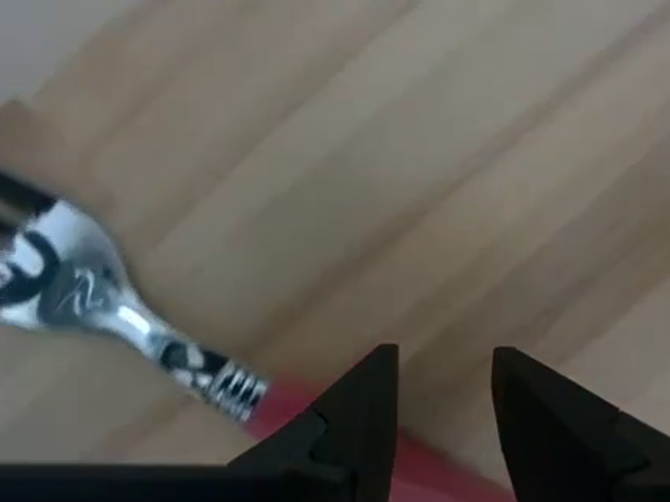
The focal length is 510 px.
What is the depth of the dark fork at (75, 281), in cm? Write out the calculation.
Actual size ≈ 2.2 cm
Edge pixels: (53, 328), (101, 228)
Apparent size = √((101 − 53)² + (328 − 228)²) = 111 px
Depth = focal length × actual size ÷ apparent size = 510 × 2.2 ÷ 111 = 10.1 cm
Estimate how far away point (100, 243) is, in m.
0.099
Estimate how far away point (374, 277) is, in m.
0.111
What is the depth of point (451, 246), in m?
0.113
